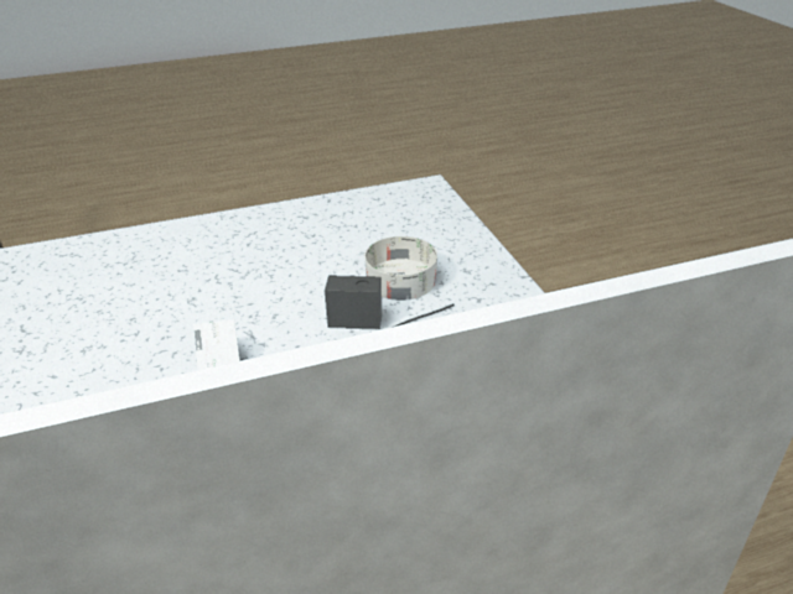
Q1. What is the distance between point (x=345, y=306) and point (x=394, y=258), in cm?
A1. 21.1

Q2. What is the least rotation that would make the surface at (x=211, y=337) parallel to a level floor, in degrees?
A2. 41

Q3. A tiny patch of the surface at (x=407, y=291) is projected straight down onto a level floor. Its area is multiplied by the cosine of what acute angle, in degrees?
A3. 86

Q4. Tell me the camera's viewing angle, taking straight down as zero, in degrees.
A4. 54

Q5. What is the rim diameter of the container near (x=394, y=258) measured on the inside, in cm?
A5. 12.3

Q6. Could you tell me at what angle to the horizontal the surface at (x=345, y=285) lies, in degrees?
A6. 2

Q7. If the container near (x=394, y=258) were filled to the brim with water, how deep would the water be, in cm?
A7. 4.8

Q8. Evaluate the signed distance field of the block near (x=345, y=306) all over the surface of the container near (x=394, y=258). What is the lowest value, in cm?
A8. 3.9

